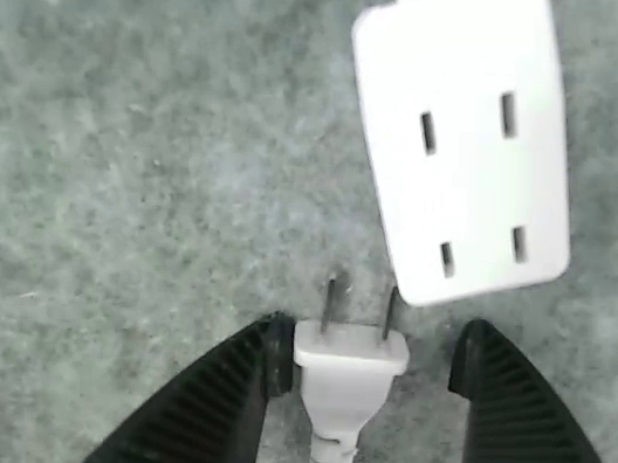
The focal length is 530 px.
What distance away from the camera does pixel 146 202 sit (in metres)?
0.108

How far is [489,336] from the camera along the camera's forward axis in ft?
0.358

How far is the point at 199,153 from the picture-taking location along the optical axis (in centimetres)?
10.3

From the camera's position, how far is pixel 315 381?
4.41 inches

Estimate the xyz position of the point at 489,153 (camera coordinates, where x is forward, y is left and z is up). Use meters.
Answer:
(0.081, -0.028, 0.012)

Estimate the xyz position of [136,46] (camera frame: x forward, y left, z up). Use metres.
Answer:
(0.096, 0.030, 0.032)

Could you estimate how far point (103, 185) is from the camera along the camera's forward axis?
4.19 inches

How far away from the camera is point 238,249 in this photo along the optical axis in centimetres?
11.1

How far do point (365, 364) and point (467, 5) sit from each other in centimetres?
7.1

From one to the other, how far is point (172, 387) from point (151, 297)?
2.6cm

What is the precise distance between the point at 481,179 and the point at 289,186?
0.039 m

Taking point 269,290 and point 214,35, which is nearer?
point 214,35

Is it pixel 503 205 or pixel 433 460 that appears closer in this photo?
pixel 503 205

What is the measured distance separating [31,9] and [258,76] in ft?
0.130

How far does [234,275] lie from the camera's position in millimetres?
114

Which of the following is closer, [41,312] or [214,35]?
[214,35]

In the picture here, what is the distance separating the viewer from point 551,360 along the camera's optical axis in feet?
0.394

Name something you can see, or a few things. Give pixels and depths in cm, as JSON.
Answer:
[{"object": "two-prong plug", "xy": [350, 374], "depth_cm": 11.1}]
